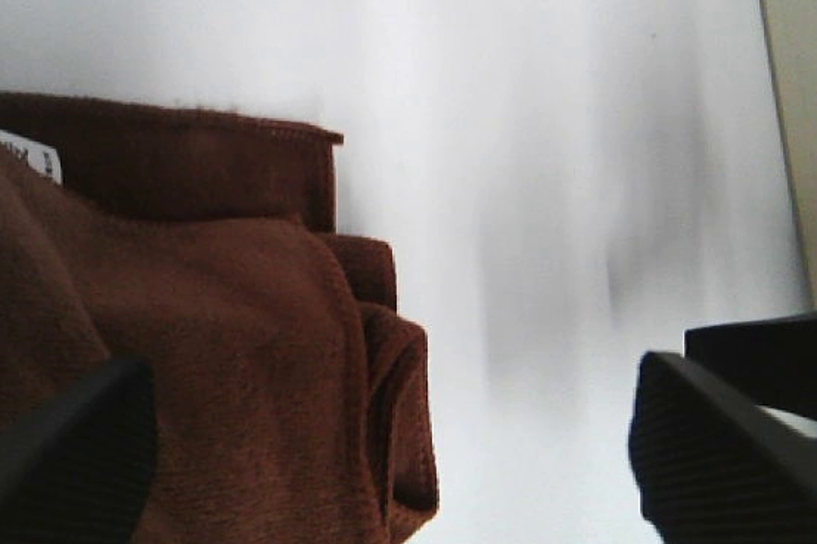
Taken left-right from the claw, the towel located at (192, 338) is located 0.045 meters to the left.
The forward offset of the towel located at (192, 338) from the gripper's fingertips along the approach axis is 0.043 meters.
